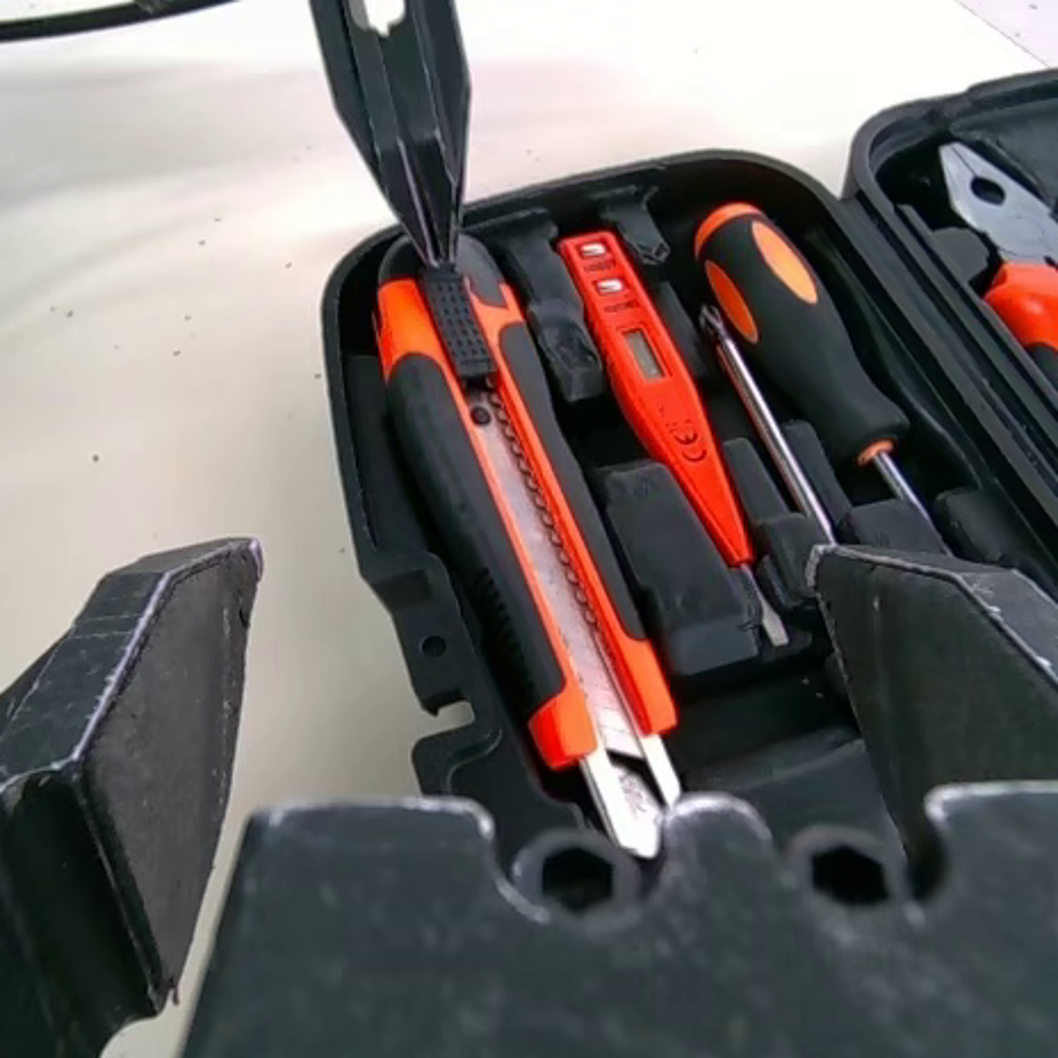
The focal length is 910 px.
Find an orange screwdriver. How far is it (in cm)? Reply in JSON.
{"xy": [653, 386], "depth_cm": 22.0}
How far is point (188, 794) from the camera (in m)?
0.076
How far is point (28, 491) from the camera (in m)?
0.238
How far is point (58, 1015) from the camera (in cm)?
6.1
